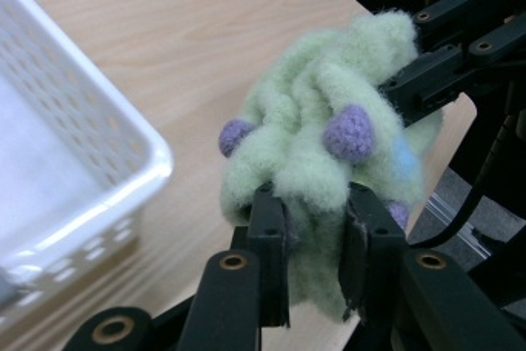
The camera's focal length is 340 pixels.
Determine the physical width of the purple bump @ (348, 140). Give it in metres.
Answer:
Just about 0.014 m.
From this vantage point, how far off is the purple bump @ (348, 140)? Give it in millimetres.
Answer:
Estimated at 87 mm.
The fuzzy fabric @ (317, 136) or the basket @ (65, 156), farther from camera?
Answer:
The more distant is the basket.
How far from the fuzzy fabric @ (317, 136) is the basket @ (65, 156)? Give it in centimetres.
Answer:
About 17.6 cm.
